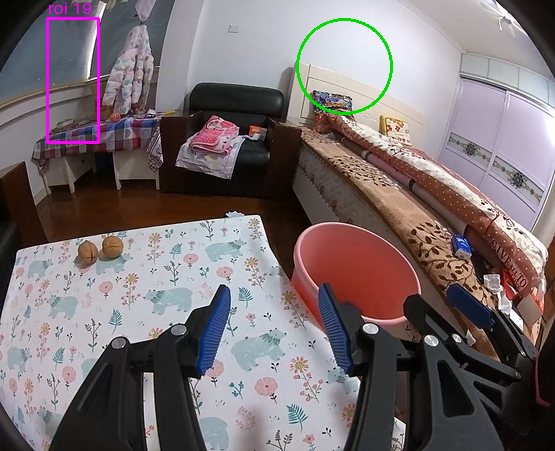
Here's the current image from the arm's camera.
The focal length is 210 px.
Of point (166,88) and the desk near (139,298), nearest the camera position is the desk near (139,298).
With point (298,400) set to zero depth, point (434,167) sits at 49.0 centimeters.
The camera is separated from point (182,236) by 32.9 centimeters.
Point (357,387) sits 17.8 centimeters from the camera.
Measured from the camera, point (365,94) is 161.2 centimeters away.
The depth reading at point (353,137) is 119.0 centimeters.
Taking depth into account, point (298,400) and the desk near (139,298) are 22.6 centimeters apart.
